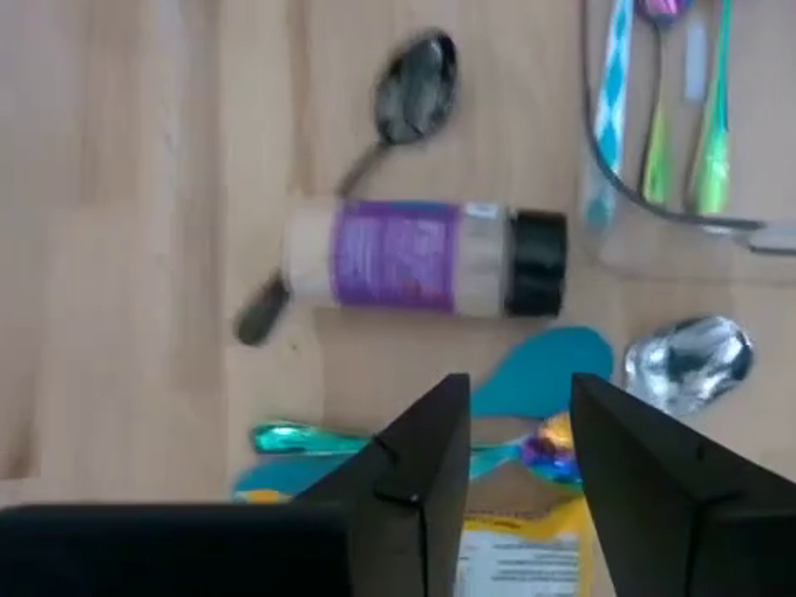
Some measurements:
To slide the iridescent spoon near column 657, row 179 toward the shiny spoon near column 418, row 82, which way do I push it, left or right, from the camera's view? left
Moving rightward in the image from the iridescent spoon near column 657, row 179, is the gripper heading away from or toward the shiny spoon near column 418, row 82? away from
